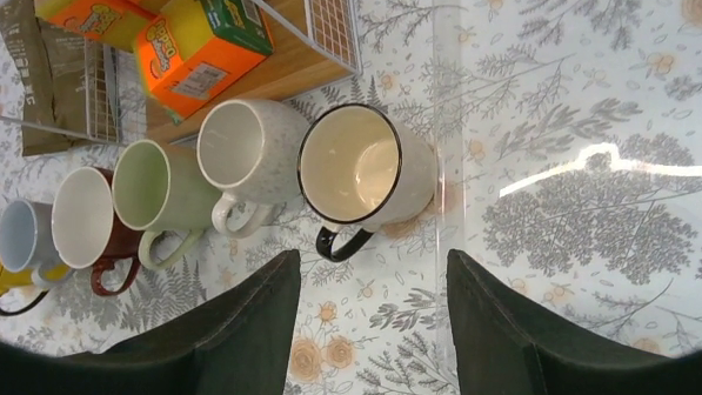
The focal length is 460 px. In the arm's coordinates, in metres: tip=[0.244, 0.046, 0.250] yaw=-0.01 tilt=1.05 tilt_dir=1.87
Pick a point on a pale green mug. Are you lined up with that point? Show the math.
Pale green mug: at (147, 179)
Going straight down, the gripper lands at: (519, 252)
Offset right in the image ~ -0.370 m
Offset up in the image ~ 0.073 m
Image right, in the arm's axes = (cos(yaw), sin(yaw)) = (cos(-0.01), sin(-0.01)) = (1.000, -0.010)
Image up, in the arm's axes = (-sin(yaw), cos(yaw)) = (0.010, 1.000)
Move = offset right * image right + offset up * image up = -0.370 * (1.000, -0.010) + 0.073 * (0.010, 1.000) = (-0.369, 0.077) m
Goal = tip + move = (0.244, 0.046) + (-0.369, 0.077) = (-0.125, 0.123) m
Distance to move = sqrt((-0.369)**2 + 0.077**2) = 0.377 m
Lined up (within 0.02 m)? 0.377 >= 0.02, so no
